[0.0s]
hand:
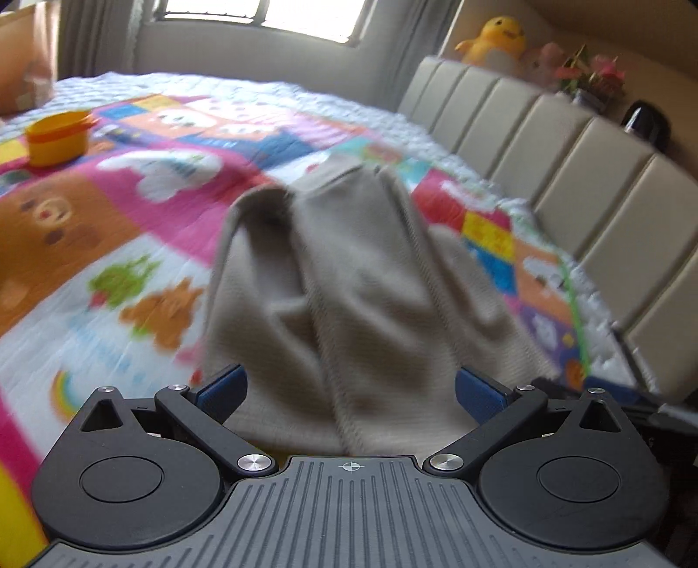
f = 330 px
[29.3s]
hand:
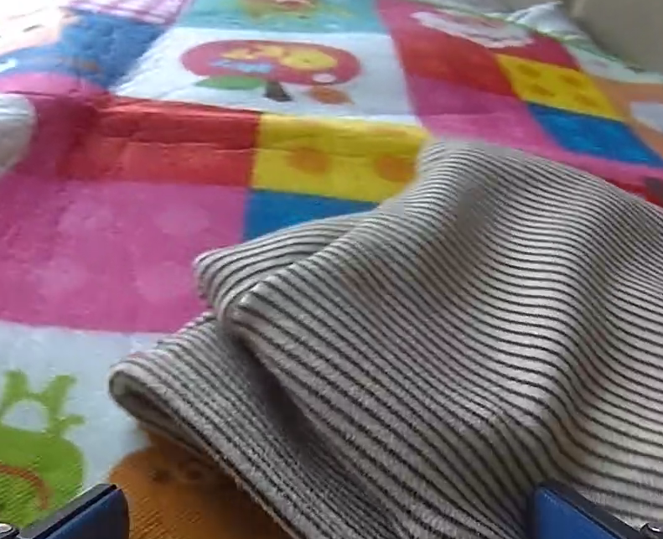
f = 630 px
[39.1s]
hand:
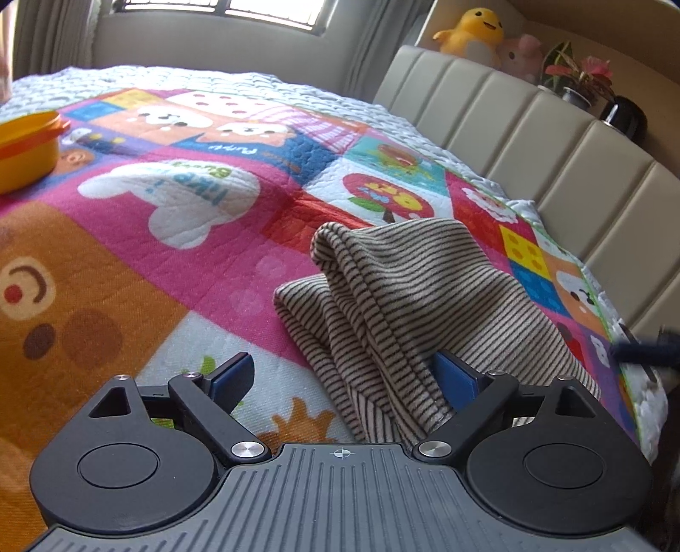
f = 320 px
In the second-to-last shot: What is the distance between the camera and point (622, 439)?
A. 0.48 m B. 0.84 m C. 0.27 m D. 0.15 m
D.
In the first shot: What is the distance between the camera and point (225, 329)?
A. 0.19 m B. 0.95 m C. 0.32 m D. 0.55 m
A.
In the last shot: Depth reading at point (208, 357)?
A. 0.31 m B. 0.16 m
B.
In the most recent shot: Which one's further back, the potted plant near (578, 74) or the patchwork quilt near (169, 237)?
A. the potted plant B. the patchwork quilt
A.
